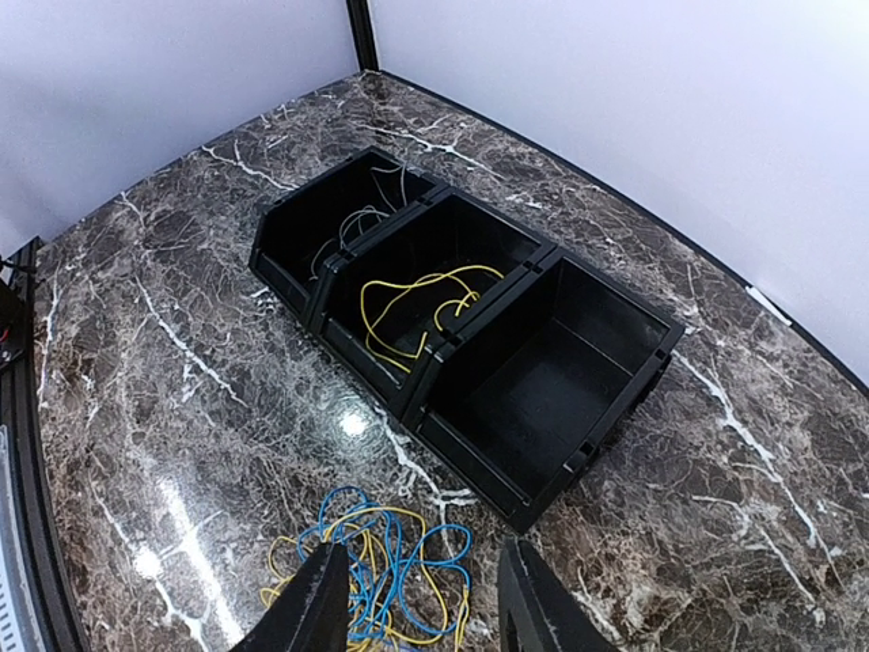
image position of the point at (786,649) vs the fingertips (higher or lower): lower
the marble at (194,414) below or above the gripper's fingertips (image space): above
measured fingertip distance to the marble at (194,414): 0.36 metres
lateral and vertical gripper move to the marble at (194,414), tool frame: left: 0.21 metres / down: 0.15 metres
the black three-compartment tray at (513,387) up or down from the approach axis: down
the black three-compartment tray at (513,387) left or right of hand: right
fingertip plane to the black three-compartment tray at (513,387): 0.25 metres
